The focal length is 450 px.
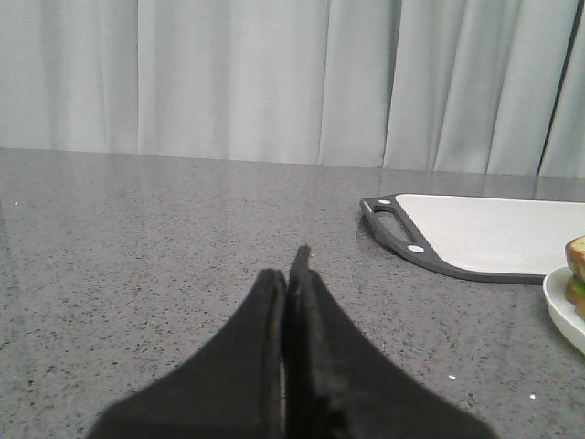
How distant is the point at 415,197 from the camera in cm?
61.5

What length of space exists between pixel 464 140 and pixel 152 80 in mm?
542

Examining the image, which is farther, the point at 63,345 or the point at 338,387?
the point at 63,345

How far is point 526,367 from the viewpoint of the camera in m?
0.281

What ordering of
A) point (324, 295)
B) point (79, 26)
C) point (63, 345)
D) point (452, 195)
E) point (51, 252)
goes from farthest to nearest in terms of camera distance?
1. point (79, 26)
2. point (452, 195)
3. point (51, 252)
4. point (63, 345)
5. point (324, 295)

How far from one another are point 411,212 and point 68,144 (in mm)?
592

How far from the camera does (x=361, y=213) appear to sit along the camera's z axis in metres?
0.551

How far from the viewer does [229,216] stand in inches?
20.26

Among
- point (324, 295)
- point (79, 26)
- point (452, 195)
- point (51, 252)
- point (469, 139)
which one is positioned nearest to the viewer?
point (324, 295)

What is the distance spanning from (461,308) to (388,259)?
0.303 feet

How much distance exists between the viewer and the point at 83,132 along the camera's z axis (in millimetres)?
771

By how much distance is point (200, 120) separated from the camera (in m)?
0.765

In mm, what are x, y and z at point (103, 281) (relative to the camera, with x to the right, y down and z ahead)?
(-150, 65, 356)

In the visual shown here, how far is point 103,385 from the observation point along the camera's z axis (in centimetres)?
24.7

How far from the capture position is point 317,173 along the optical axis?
2.425ft

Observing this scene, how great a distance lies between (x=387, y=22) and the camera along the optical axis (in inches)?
28.30

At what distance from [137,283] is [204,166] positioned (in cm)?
40.1

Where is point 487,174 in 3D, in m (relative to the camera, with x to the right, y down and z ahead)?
(0.342, -0.044, 0.793)

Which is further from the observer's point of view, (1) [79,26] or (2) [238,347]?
(1) [79,26]

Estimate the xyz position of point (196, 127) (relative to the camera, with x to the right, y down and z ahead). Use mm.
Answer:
(-166, -123, 770)

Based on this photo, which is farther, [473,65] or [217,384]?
[473,65]

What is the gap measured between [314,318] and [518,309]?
313 millimetres

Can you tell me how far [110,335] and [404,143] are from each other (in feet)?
2.015
